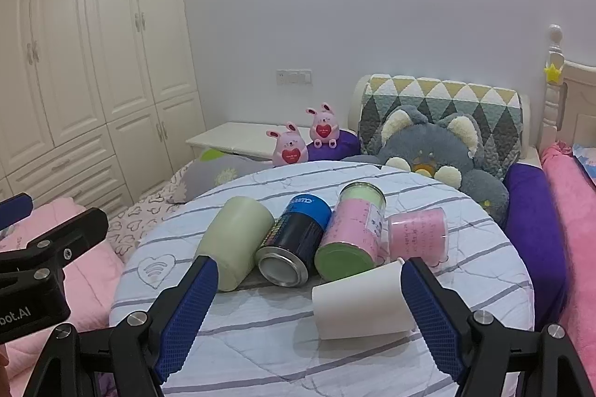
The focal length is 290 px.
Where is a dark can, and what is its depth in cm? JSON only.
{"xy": [286, 252], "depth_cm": 29.2}
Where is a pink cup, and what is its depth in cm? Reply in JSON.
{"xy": [415, 233], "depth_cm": 30.4}
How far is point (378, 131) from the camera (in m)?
1.059
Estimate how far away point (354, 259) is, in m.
0.283
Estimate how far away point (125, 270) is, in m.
0.350
